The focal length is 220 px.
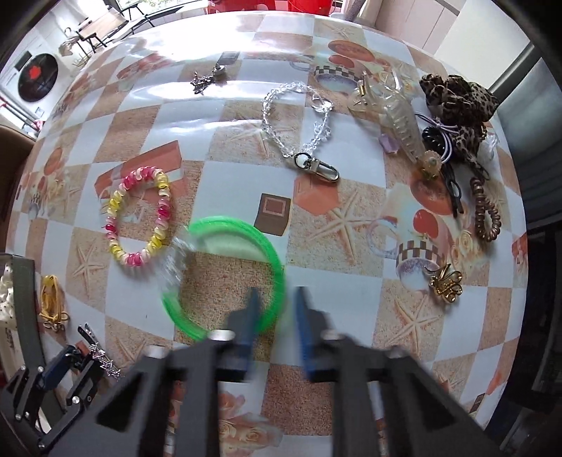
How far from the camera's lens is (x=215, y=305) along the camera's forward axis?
0.127 meters

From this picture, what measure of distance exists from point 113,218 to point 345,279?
175mm

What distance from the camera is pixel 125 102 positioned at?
0.515 feet

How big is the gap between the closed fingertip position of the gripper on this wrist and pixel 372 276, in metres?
0.064

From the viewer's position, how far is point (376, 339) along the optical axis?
12.3cm

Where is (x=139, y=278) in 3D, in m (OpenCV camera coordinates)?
(-0.096, 0.027, 0.130)

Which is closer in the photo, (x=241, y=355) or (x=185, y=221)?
(x=241, y=355)

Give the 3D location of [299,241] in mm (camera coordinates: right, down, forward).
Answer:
(15, 1, 133)

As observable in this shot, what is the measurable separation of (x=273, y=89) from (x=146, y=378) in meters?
0.208

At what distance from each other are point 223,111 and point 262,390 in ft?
0.682

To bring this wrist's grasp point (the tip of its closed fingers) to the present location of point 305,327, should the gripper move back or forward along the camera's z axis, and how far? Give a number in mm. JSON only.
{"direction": "back", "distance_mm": 39}

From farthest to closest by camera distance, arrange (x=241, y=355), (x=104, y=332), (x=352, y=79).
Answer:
(x=352, y=79)
(x=104, y=332)
(x=241, y=355)

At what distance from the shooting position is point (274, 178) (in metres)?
0.140

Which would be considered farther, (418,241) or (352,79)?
(352,79)

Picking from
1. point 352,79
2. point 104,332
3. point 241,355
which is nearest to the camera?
point 241,355

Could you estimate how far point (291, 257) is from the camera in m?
0.132

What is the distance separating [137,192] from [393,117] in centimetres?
21.1

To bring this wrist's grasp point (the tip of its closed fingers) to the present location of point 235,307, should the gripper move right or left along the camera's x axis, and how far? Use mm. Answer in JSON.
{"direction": "left", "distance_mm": 26}

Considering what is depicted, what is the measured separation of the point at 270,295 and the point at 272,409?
0.084 metres

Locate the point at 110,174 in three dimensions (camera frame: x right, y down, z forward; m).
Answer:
(-0.145, -0.058, 0.143)

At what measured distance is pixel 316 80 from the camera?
155 mm

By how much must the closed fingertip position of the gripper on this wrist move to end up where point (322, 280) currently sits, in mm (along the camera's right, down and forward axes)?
(28, -12, 1)

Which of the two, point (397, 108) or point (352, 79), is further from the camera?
point (352, 79)

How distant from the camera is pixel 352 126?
0.148 metres

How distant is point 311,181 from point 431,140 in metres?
0.123

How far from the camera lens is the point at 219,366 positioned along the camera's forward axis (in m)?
0.067

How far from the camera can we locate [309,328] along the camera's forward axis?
0.087 meters
